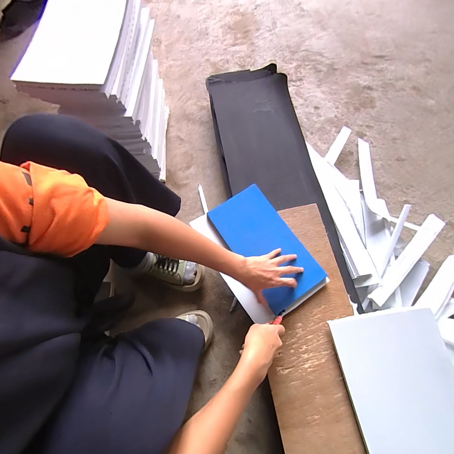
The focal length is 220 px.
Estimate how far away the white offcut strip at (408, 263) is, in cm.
53.3
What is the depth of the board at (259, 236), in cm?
51.5
